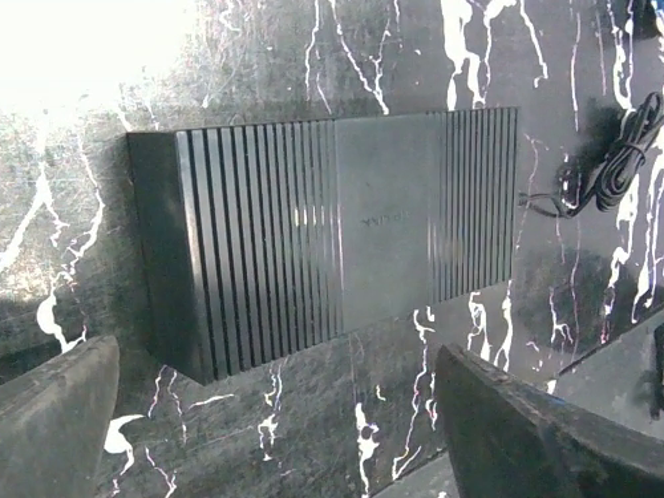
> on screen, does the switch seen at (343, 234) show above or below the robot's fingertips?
Above.
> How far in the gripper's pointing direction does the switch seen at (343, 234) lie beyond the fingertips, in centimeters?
3.9 cm forward.
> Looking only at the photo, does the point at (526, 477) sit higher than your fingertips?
No.
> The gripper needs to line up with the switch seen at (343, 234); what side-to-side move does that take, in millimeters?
20 mm to the right.
